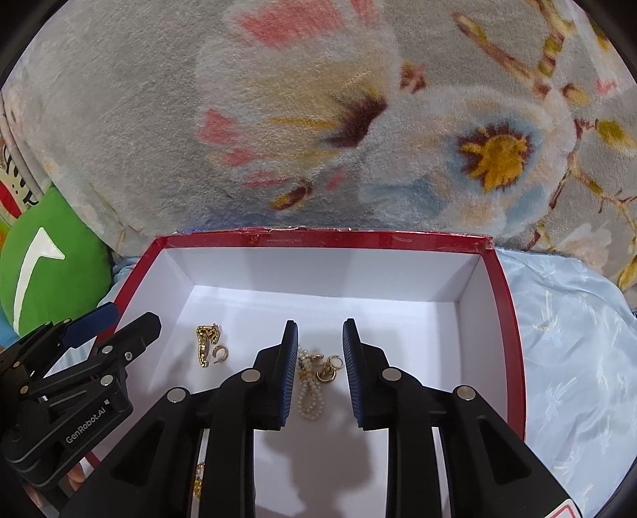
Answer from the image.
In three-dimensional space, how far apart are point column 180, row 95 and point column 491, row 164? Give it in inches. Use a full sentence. The distance of point column 180, row 95 from point column 491, row 164 is about 10.4in.
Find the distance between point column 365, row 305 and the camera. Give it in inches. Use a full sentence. Point column 365, row 305 has a depth from the camera of 9.2in.
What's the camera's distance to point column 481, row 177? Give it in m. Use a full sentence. Point column 481, row 177 is at a depth of 0.166m.
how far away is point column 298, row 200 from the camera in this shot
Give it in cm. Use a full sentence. Point column 298, row 200 lies at roughly 23.6cm from the camera.
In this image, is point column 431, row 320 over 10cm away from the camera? Yes.
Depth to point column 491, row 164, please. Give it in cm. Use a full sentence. The distance between the lens and point column 491, row 164 is 15.3cm.
